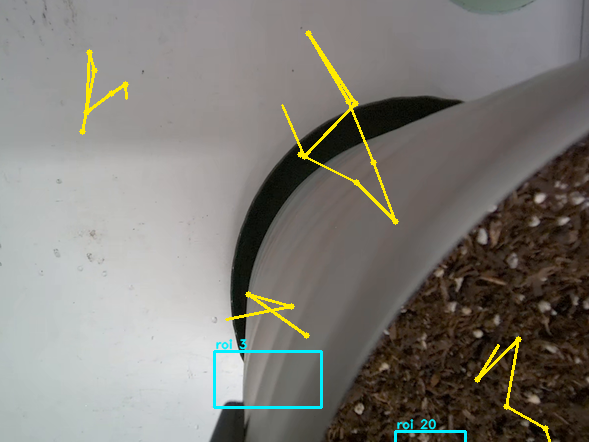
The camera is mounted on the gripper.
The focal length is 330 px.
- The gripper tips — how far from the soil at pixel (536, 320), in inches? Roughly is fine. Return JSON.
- {"result_in": 5}
